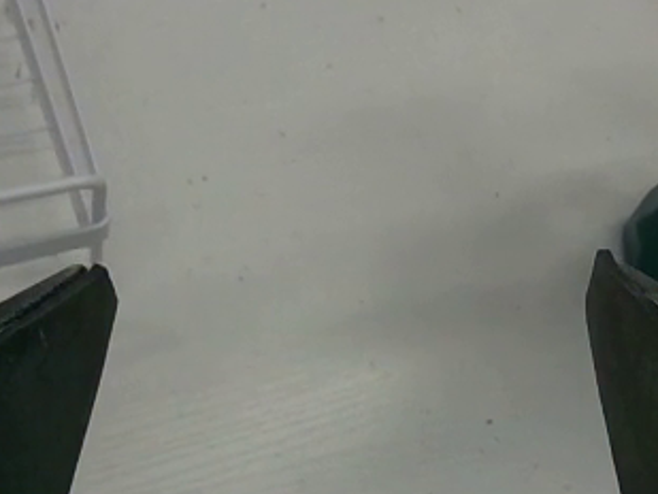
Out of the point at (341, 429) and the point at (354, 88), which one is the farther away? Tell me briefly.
the point at (354, 88)
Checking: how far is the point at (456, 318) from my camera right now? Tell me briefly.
17.4 inches from the camera.
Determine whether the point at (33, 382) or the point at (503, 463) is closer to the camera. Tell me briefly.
The point at (33, 382).
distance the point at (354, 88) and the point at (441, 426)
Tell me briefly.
roughly 7.9 inches
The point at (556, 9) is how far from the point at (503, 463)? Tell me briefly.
It's about 12.5 inches.
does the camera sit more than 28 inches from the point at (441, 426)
No.
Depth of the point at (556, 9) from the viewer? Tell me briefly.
22.0 inches.
